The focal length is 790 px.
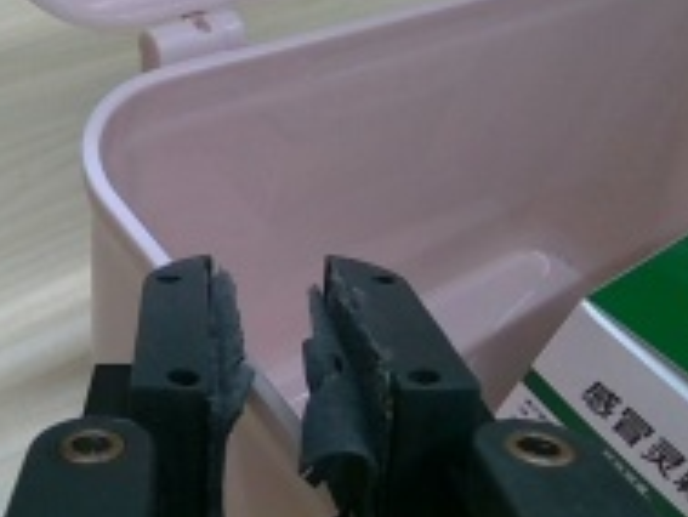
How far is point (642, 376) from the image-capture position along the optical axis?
0.649ft

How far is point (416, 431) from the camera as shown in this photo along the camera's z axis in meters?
0.08

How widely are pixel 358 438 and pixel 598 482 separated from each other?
2.4 cm

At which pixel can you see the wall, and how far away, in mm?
(449, 125), 222 mm

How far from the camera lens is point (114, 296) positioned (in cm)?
12.9

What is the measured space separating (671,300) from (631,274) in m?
0.01

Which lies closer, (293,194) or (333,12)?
(293,194)

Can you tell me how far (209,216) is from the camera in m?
0.18

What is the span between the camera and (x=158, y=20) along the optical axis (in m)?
0.15

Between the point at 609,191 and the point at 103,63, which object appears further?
the point at 103,63

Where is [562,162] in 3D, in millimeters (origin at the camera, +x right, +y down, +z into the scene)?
(71, -32, 283)

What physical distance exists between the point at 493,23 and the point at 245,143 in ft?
0.24

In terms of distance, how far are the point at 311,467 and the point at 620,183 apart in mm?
238

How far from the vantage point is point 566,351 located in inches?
8.34

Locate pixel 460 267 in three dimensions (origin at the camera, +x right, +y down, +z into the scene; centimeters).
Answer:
(4.0, 0.4, 29.7)

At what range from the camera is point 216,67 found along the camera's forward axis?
151mm

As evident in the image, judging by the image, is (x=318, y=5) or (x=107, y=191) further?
(x=318, y=5)

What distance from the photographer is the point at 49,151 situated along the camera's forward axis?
0.999 feet
